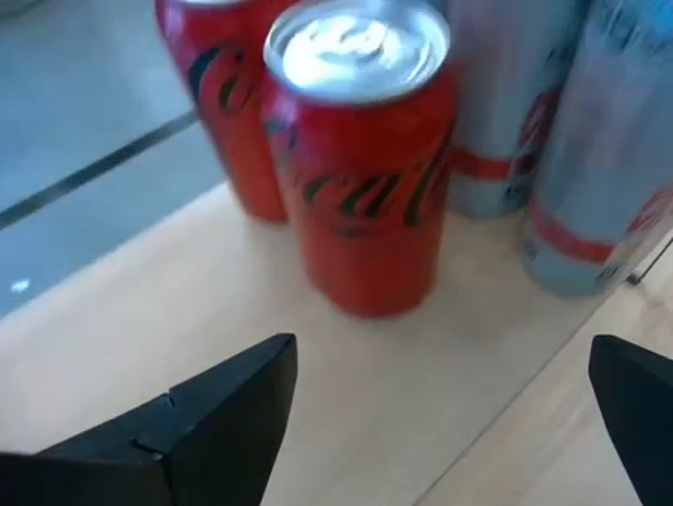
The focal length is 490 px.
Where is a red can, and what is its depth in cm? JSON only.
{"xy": [361, 90], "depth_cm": 13.3}
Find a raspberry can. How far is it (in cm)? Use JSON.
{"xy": [513, 36], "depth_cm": 17.2}
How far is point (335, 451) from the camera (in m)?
0.201
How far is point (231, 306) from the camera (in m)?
0.236
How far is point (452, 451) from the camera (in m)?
0.202
